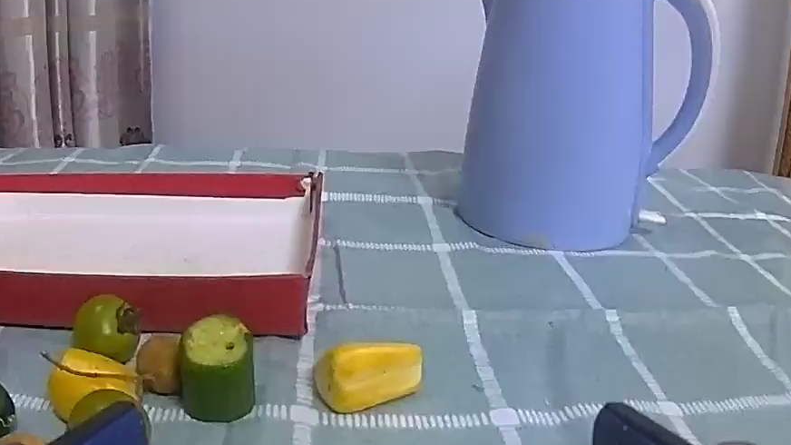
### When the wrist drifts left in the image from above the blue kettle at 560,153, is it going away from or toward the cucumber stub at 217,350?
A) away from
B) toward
B

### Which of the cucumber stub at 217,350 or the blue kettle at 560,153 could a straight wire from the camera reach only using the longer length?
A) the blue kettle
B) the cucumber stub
A

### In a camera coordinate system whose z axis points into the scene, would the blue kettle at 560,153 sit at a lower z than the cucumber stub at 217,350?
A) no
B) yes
A

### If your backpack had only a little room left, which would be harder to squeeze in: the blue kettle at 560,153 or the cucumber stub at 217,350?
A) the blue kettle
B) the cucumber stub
A

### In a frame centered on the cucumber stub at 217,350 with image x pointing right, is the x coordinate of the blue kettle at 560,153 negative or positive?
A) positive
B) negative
A

